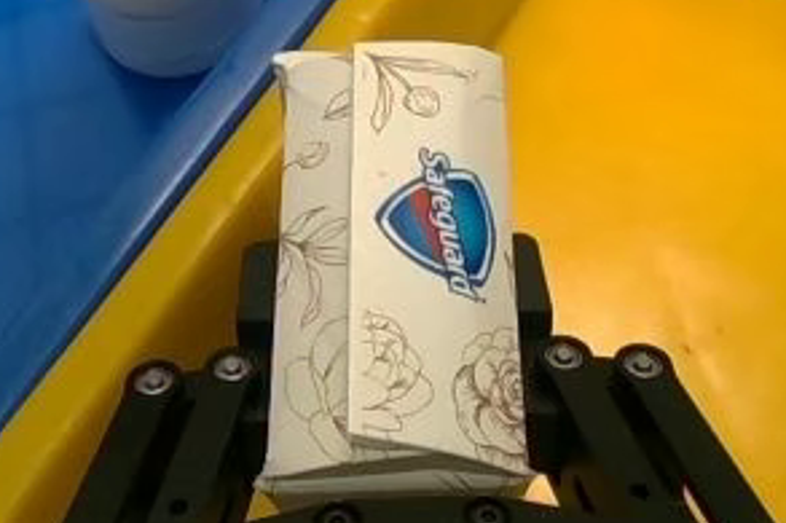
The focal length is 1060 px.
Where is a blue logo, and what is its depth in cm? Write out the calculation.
Location: (438, 221)
Opposite edges: (399, 188), (493, 255)
Span in the image = sqrt((493 - 399)^2 + (255 - 188)^2) = 115 px
True span: about 1.7 cm
Depth = focal length * true span / span in the image = 1060 * 1.7 / 115 = 15.7 cm
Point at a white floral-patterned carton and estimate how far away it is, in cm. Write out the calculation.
Location: (395, 390)
Opposite edges: (280, 277), (511, 262)
Span in the image = sqrt((511 - 280)^2 + (277 - 262)^2) = 231 px
True span: about 3.4 cm
Depth = focal length * true span / span in the image = 1060 * 3.4 / 231 = 15.6 cm
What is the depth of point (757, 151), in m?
0.26
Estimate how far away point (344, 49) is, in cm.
19.9
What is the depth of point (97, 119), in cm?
27.8
